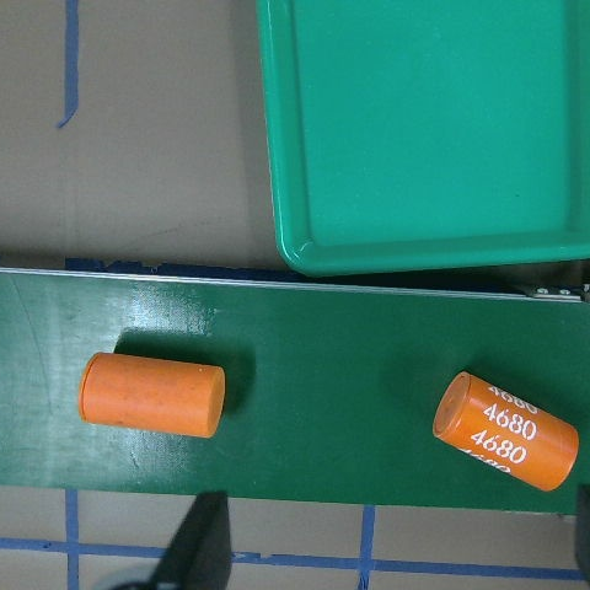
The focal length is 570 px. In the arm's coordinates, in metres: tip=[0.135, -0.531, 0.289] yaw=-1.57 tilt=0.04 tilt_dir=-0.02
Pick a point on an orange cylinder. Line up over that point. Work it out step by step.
Orange cylinder: at (503, 430)
Spot straight below the gripper: (375, 356)
Error right in the picture ~ 0.080 m
Error up in the picture ~ -0.045 m
Picture right, in the arm's axes = (cos(yaw), sin(yaw)) = (cos(-1.57), sin(-1.57)) = (0.001, -1.000)
Picture up, in the arm's axes = (-sin(yaw), cos(yaw)) = (1.000, 0.001)
Move = error right * picture right + error up * picture up = 0.080 * (0.001, -1.000) + (-0.045) * (1.000, 0.001) = (-0.045, -0.080) m
New position = tip + move = (0.135, -0.531) + (-0.045, -0.080) = (0.090, -0.611) m
Length of the move = sqrt((-0.045)**2 + (-0.080)**2) = 0.092 m
Already lined up (within 0.02 m)? 0.092 >= 0.02, so no
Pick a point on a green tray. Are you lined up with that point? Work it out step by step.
Green tray: at (445, 132)
Spot straight below the gripper: (375, 356)
Error right in the picture ~ 0.057 m
Error up in the picture ~ 0.159 m
Picture right, in the arm's axes = (cos(yaw), sin(yaw)) = (cos(-1.57), sin(-1.57)) = (0.001, -1.000)
Picture up, in the arm's axes = (-sin(yaw), cos(yaw)) = (1.000, 0.001)
Move = error right * picture right + error up * picture up = 0.057 * (0.001, -1.000) + 0.159 * (1.000, 0.001) = (0.159, -0.057) m
New position = tip + move = (0.135, -0.531) + (0.159, -0.057) = (0.294, -0.588) m
Length of the move = sqrt(0.159**2 + (-0.057)**2) = 0.169 m
Lined up (within 0.02 m)? 0.169 >= 0.02, so no
